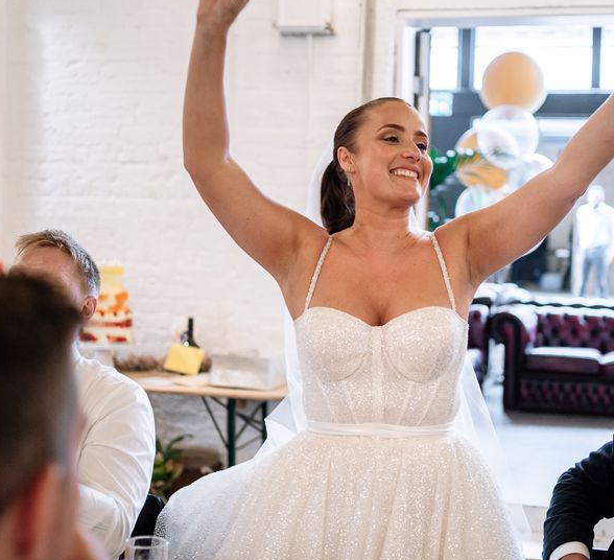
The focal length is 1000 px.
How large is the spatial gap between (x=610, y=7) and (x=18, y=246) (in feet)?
10.8

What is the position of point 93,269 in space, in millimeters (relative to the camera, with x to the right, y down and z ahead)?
(-506, -26, 2382)

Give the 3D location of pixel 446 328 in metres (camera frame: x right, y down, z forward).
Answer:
(0.31, 0.11, 2.20)

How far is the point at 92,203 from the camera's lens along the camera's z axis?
533 cm

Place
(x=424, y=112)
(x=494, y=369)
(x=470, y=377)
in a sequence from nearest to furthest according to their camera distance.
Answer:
(x=470, y=377), (x=424, y=112), (x=494, y=369)

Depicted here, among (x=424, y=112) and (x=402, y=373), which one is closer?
(x=402, y=373)

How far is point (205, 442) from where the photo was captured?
5.28m

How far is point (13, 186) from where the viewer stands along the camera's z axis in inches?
215

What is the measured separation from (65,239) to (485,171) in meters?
5.43

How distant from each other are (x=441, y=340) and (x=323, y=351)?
26 cm

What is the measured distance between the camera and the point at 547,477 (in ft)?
19.5

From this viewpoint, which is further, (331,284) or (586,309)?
(586,309)

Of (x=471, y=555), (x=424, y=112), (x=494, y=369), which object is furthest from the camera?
(x=494, y=369)

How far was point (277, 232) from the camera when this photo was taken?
232 cm

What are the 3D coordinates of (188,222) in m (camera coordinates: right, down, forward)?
(-0.62, -0.30, 5.21)

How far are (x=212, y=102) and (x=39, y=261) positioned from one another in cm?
53

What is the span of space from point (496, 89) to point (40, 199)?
299 cm

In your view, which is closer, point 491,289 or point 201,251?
point 201,251

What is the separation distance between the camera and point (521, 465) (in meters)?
6.32

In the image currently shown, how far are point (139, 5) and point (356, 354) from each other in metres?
3.57

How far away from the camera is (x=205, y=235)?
5.18 metres

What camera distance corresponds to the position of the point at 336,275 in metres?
2.31

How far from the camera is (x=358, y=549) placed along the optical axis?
6.86ft
